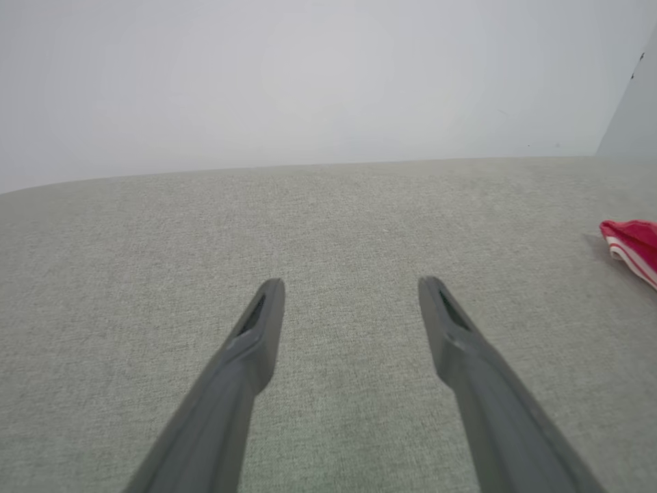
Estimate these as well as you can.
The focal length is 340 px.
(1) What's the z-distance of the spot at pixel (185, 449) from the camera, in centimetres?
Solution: It's roughly 6.0 cm from the lens.
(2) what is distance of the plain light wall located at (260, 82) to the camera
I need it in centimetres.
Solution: Its depth is about 48.5 cm.
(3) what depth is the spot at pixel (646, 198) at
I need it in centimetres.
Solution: The depth is 32.2 cm.
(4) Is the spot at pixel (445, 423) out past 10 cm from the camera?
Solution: Yes
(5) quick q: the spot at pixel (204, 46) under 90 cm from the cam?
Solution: Yes
